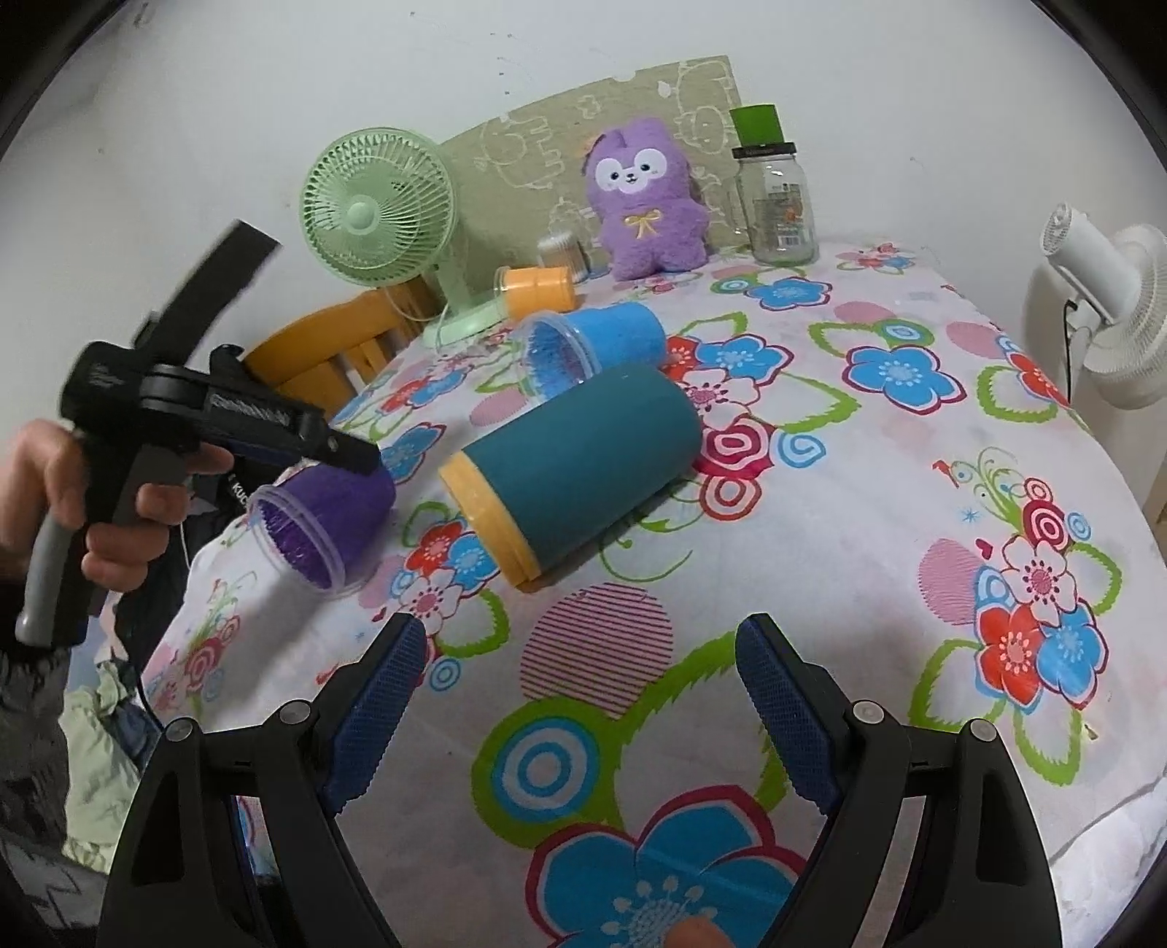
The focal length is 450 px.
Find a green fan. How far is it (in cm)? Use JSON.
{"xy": [378, 206], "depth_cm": 39.4}
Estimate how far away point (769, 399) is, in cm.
23.4
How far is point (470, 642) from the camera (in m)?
0.179
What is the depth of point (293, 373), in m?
0.843
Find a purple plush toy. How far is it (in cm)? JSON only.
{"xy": [654, 228], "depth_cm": 44.9}
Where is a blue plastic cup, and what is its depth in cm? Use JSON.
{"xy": [621, 327], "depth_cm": 25.6}
